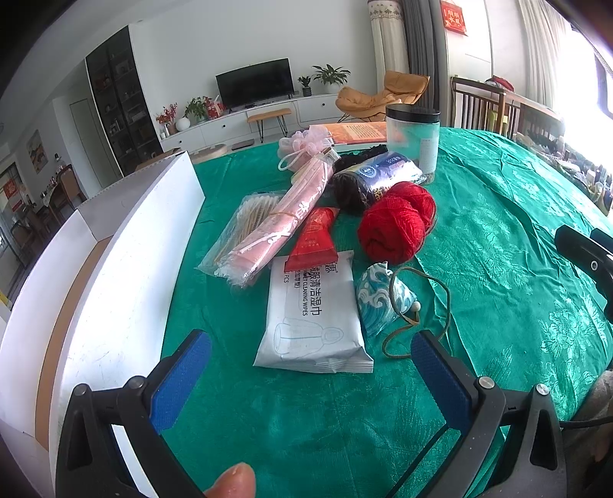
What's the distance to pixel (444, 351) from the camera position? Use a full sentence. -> Pixel (444, 351) has a depth from the camera of 82 mm.
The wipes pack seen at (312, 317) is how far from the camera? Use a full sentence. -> From the lens, the wipes pack seen at (312, 317) is about 172 mm away.
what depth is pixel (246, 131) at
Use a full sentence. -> The camera sees pixel (246, 131) at a depth of 2352 mm.
